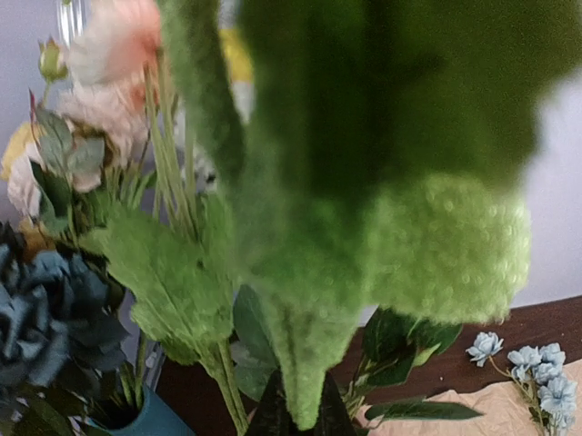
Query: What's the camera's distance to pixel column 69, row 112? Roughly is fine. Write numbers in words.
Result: Fifteen centimetres.
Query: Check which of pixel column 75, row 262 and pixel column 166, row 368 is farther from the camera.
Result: Pixel column 166, row 368.
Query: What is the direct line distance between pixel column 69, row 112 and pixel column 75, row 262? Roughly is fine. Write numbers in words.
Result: Ten centimetres.
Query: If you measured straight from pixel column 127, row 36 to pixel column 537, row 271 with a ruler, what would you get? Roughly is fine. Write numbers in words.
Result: Seventy-three centimetres.
